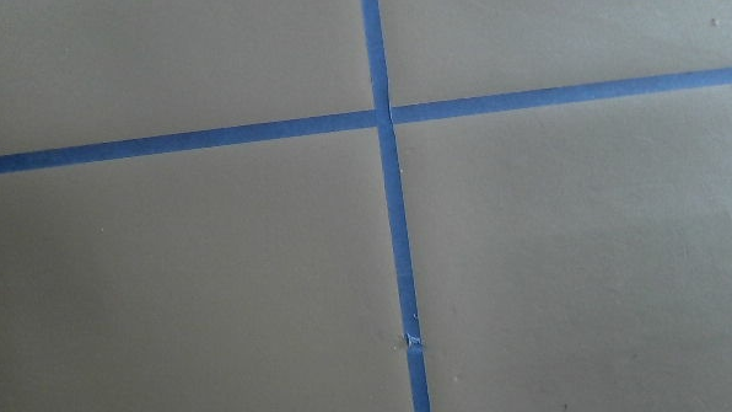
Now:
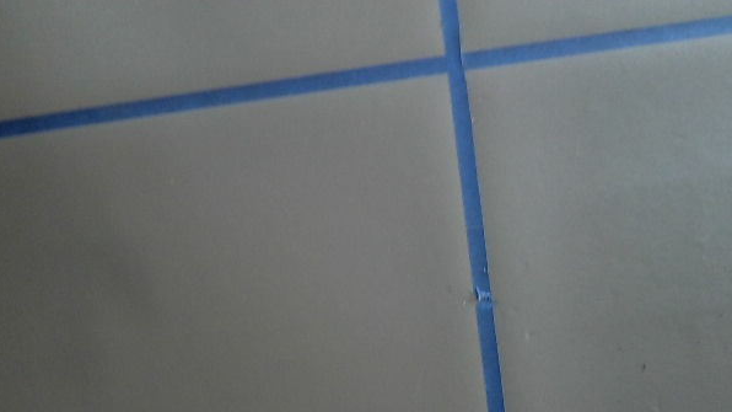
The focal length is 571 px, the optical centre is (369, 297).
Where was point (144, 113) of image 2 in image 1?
[73, 160]
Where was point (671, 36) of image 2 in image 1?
[584, 96]
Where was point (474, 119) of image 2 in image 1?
[403, 171]
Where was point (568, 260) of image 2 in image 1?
[493, 305]
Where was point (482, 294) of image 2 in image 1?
[412, 339]
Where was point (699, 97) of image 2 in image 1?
[611, 153]
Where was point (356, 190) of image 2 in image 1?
[289, 237]
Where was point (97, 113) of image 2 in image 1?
[24, 159]
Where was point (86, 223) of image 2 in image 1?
[12, 270]
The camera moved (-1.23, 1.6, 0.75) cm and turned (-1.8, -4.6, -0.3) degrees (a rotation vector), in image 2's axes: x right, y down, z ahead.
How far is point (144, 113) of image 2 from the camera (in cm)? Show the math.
Match in image 1: (73, 160)
Lens distortion: small
Corrected for the turn = (73, 160) rotated by (1.8, 4.6, 0.3) degrees = (128, 145)
Parallax in y = 145 − 113 = 32 px
Pixels from centre = 145 − 297 = -152 px
Depth = (focal length × move down − pixels from centre × move ahead) / parallax = (571 × 1.6 − (-152) × 0.75) / 32 = (913.6 − (-114)) / 32 = 1027.6 / 32 = 32.1 cm
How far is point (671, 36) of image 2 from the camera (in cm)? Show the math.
Match in image 1: (584, 96)
Lens distortion: small
Corrected for the turn = (584, 96) rotated by (1.8, 4.6, 0.3) degrees = (642, 69)
Parallax in y = 69 − 36 = 33 px
Pixels from centre = 69 − 297 = -228 px
Depth = (focal length × move down − pixels from centre × move ahead) / parallax = (571 × 1.6 − (-228) × 0.75) / 33 = (913.6 − (-171)) / 33 = 1084.6 / 33 = 32.9 cm
